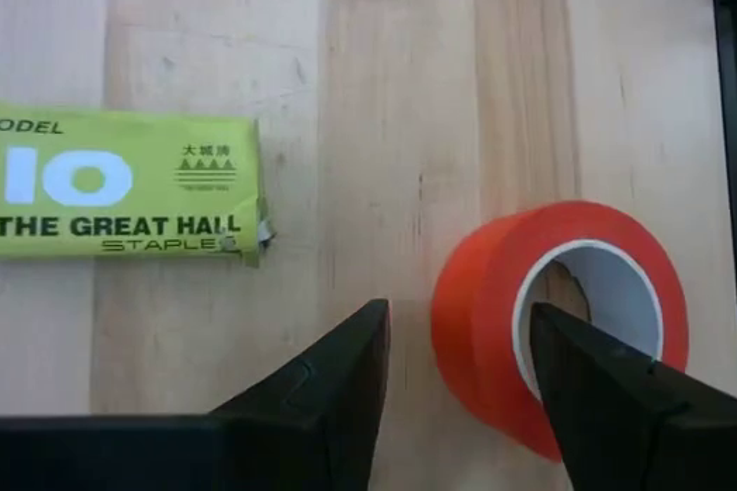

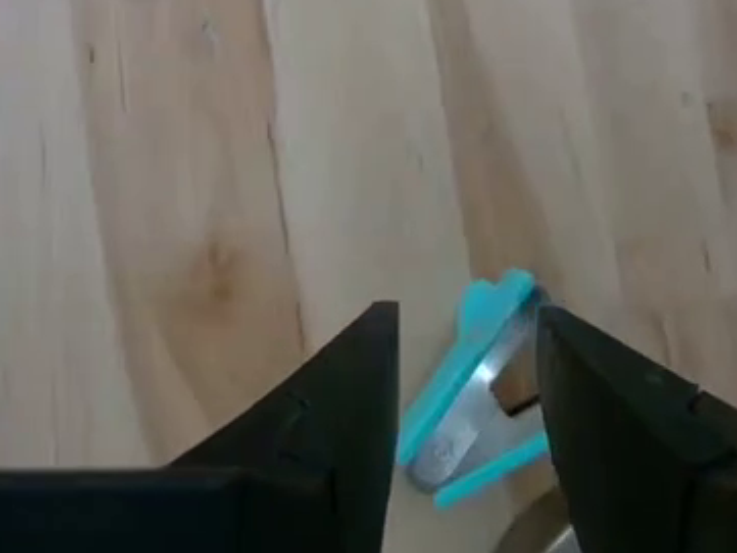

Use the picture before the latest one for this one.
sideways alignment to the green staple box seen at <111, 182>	Left 6cm
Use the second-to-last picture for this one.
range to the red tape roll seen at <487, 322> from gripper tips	2cm
